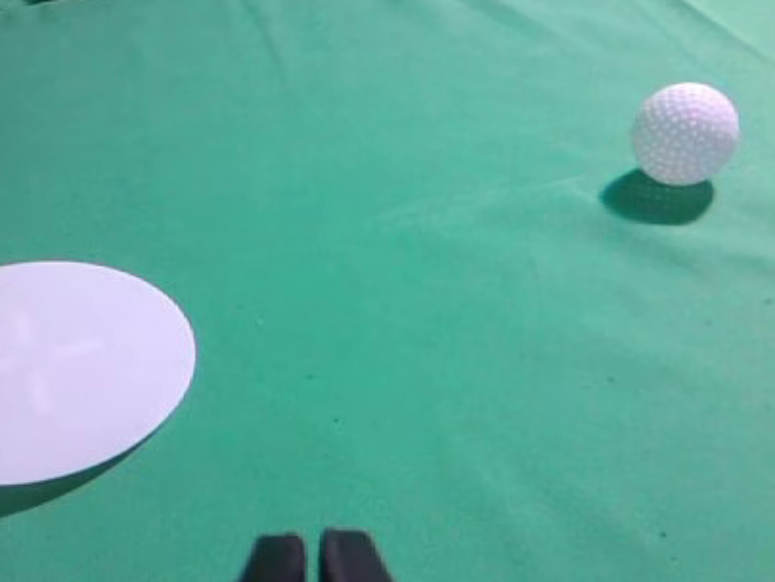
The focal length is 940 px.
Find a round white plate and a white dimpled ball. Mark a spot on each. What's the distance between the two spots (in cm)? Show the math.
Round white plate: at (23, 374), depth ≈ 34.1 cm
White dimpled ball: at (687, 129), depth ≈ 36.3 cm
Difference in the image plane ≈ 26.5 cm
Depth difference = 36.3 - 34.1 = 2.2 cm
Distance = sqrt(difference in the image plane^2 + depth difference^2) = sqrt(26.5^2 + 2.2^2) = 26.6 cm
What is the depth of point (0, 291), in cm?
37.6
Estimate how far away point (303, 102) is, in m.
0.50
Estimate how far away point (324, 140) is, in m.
0.46
